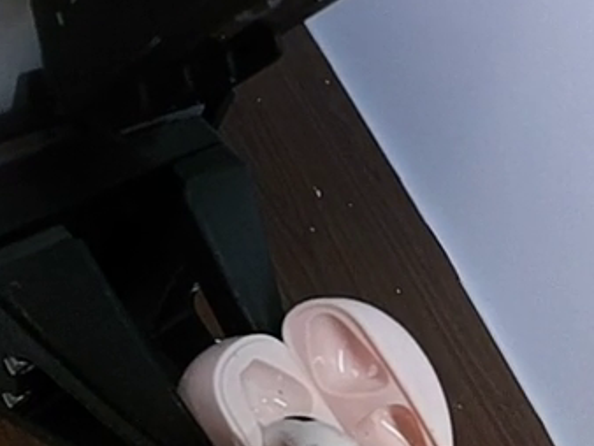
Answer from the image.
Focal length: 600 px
Query: Out of pixel (x=568, y=67) and the case at (x=294, y=378), which one is the farther away? Tell me briefly.
Result: pixel (x=568, y=67)
Query: What is the distance between the camera and pixel (x=318, y=188)? Tell me briefly.
Result: 25.7 inches from the camera.
Query: How far from the camera would you say pixel (x=208, y=381) is? Tell me briefly.
Result: Somewhere near 4.1 inches.
Query: What's the distance to pixel (x=547, y=222) from the camera position? Tell me briefly.
Result: Pixel (x=547, y=222) sits about 26.9 inches away.
Query: How far does pixel (x=457, y=148) lie from the point of view of this shot? Tell me briefly.
Result: That's 29.3 inches.
Query: Along the viewing direction, how far away is pixel (x=561, y=332)? Tell me briefly.
Result: Maybe 27.1 inches.
